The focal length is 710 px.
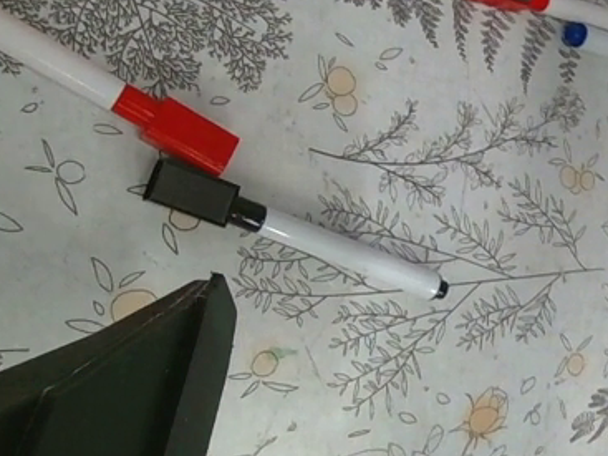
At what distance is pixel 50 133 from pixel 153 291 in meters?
0.05

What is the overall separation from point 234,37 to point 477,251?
11.4 cm

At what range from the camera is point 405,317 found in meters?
0.25

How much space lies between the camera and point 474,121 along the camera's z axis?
257 mm

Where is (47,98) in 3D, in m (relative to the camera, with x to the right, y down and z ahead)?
(-0.067, -0.035, 0.206)

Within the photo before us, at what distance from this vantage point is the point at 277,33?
8.98 inches

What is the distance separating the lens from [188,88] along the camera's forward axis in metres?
0.22

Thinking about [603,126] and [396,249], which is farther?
[603,126]

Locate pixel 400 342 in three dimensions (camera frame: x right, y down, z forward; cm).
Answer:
(3.4, 4.0, 24.9)

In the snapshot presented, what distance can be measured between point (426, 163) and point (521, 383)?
0.10 meters

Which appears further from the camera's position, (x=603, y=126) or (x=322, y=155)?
(x=603, y=126)

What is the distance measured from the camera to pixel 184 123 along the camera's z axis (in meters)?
0.21

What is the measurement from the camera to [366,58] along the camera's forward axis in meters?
0.24

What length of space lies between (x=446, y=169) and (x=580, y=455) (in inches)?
5.31

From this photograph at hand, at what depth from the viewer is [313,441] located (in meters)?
0.24

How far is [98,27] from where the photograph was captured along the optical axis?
8.25 inches

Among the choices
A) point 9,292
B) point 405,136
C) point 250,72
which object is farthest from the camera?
point 405,136

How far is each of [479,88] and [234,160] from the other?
97mm

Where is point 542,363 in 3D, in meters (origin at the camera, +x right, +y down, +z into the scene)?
(0.094, 0.054, 0.273)

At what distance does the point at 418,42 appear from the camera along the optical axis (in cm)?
24.7

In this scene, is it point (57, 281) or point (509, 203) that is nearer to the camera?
point (57, 281)

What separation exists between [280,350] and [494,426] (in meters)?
0.09

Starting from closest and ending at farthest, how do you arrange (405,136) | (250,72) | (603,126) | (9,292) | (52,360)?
1. (52,360)
2. (9,292)
3. (250,72)
4. (405,136)
5. (603,126)
